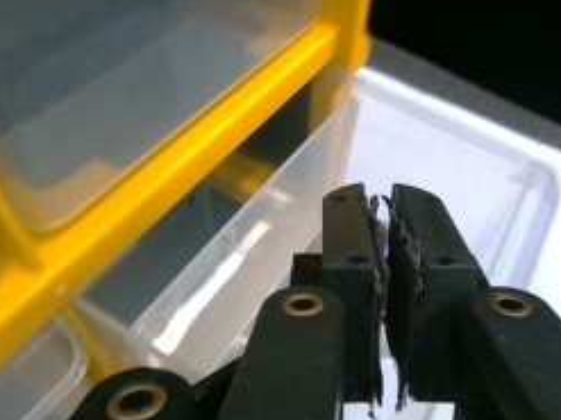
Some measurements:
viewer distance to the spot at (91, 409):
5.8 cm.
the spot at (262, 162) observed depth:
24.6 cm.
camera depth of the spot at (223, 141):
13.9 cm.
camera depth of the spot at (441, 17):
126.8 cm.
